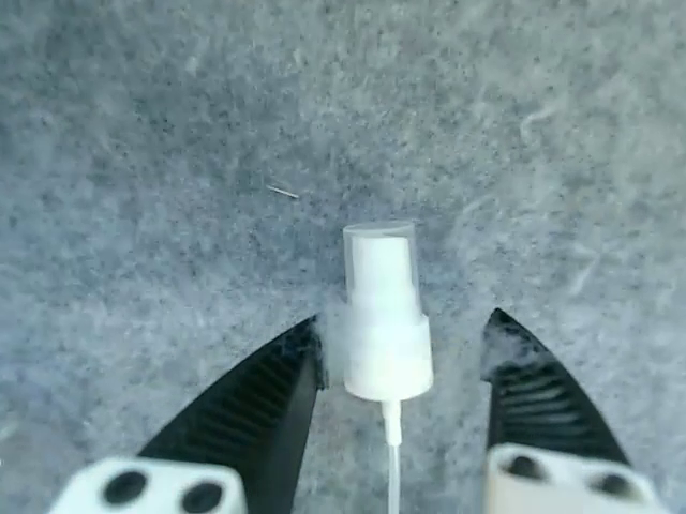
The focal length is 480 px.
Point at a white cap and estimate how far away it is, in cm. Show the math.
Location: (389, 368)
Endpoints: (387, 223), (389, 401)
Span in the image = sqrt((389 - 387)^2 + (401 - 223)^2) = 178 px
Real span: about 4.2 cm
Distance from the camera = focal length * real span / span in the image = 480 * 4.2 / 178 = 11.3 cm
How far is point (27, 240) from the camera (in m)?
0.123
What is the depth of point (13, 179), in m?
0.119
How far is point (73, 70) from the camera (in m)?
0.113
